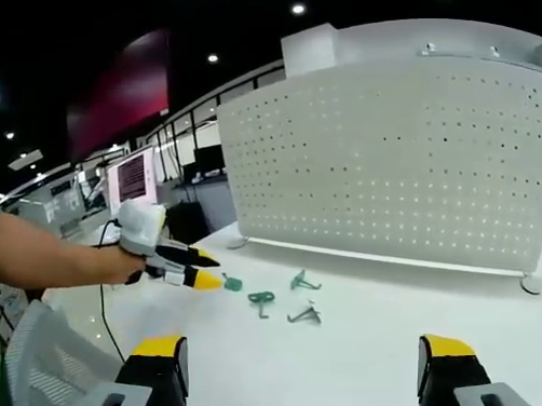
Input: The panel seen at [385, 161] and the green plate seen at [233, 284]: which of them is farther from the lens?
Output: green plate
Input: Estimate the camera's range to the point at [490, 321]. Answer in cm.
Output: 16.5
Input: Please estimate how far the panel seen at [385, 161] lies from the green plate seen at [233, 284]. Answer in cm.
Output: 34.8
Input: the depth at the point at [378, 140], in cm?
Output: 34.1
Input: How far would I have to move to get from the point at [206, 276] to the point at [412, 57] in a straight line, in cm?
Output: 49.2
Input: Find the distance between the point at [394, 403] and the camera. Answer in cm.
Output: 13.0
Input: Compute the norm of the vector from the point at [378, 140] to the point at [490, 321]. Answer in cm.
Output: 33.4
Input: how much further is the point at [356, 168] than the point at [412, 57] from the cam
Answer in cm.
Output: 12.3
